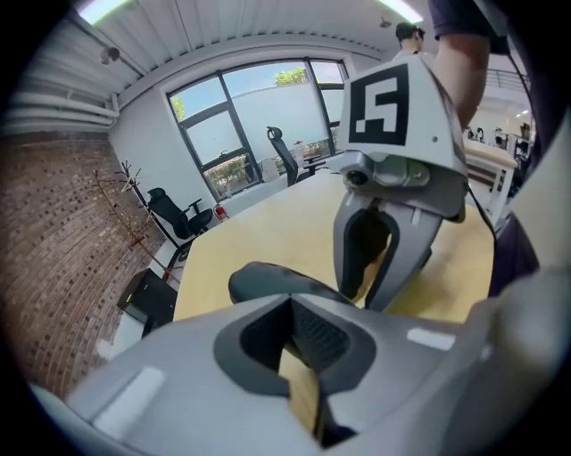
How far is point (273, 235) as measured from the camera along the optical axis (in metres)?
0.300

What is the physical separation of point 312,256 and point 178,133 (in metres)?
2.507

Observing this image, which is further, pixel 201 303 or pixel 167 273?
pixel 167 273

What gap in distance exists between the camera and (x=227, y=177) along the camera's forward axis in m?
2.167

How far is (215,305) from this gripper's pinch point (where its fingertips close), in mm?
174

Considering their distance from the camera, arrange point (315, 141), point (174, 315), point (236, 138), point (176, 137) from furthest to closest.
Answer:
1. point (315, 141)
2. point (236, 138)
3. point (176, 137)
4. point (174, 315)

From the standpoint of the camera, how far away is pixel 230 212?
218.1cm

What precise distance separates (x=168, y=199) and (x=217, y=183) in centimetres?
85.5

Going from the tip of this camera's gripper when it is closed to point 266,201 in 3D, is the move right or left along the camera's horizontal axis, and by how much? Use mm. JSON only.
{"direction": "left", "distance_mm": 88}

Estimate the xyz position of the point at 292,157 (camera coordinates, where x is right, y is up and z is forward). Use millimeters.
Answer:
(49, 844, 1490)

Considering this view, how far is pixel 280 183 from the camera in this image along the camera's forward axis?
7.475 ft

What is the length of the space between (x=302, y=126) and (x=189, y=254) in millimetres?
2682

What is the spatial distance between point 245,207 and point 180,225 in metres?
1.071

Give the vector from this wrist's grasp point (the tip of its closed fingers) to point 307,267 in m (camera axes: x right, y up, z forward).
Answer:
(0.022, -0.009, 0.092)

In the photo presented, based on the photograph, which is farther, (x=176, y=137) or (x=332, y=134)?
(x=332, y=134)

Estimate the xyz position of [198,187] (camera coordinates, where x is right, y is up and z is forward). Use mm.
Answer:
(-1436, 647, 1872)

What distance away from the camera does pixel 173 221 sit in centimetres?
141.3

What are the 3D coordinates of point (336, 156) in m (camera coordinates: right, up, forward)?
(1.006, 1.481, 2.494)

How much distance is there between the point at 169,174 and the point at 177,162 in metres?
0.223

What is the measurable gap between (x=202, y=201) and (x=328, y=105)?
2.975 metres

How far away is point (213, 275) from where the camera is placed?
0.833 ft

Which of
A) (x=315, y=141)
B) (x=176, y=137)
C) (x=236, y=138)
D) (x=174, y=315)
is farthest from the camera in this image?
(x=315, y=141)

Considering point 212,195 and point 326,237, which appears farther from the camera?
point 212,195

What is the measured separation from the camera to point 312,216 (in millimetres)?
309

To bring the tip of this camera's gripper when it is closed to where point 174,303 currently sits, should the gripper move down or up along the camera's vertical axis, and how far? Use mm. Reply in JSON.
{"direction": "down", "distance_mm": 733}

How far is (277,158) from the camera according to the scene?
2265mm

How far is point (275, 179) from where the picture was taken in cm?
229.1
